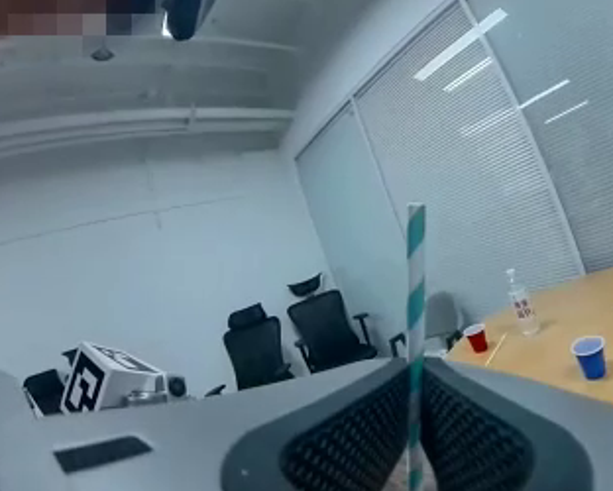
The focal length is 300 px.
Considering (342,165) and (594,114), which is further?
(342,165)

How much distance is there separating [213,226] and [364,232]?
4.659ft

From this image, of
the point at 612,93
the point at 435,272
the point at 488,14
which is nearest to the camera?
the point at 612,93

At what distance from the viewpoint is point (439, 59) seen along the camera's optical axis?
1.423 metres

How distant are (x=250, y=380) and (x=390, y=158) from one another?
6.779ft

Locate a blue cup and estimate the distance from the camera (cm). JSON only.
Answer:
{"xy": [588, 356], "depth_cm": 39.7}

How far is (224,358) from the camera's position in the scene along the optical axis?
8.823ft

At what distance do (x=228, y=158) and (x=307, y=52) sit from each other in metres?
1.290

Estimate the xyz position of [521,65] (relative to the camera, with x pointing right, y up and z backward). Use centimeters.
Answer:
(98.1, 89.6, -101.9)

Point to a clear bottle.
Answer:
[521, 301]

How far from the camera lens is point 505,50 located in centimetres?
106.5

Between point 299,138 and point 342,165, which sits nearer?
point 342,165

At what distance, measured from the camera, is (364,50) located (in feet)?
6.267

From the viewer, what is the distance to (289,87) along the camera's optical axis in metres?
2.887

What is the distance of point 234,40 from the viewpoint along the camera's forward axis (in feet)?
6.991

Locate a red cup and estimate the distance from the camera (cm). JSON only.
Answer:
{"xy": [476, 340], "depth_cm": 83.4}

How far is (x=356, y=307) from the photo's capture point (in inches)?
111.65

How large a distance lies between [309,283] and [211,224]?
1079 millimetres

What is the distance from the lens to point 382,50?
69.53 inches

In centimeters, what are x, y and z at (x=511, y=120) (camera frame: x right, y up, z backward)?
(98.9, 63.7, -115.3)

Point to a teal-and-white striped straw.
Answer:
(415, 366)
